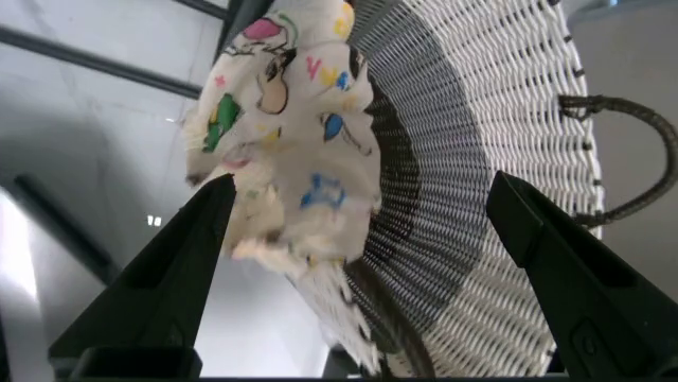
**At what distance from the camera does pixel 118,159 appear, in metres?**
About 0.544 m

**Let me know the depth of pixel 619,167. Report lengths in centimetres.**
About 83.6 cm

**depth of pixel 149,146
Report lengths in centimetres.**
About 56.0 cm

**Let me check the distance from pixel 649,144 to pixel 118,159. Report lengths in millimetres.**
About 1118 mm

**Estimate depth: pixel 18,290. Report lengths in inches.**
About 20.0 in

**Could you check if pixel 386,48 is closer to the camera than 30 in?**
Yes

